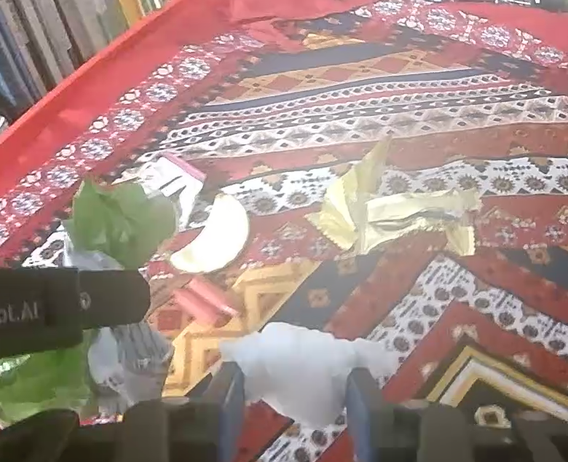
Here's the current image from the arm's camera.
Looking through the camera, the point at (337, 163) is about 0.377m away.
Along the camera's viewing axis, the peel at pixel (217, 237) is 0.359m out.
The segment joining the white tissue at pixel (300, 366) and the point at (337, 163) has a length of 0.254m.
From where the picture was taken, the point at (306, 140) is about 0.412m away.
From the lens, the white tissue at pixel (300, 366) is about 0.138m away.
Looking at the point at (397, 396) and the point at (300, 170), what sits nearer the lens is the point at (397, 396).
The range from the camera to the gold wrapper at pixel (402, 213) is 0.313m.
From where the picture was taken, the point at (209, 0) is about 0.540m away.
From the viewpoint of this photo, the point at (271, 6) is 0.517m away.
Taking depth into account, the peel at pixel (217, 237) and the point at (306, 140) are 0.110m apart.
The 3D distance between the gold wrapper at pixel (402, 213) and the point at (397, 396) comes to 0.107m.
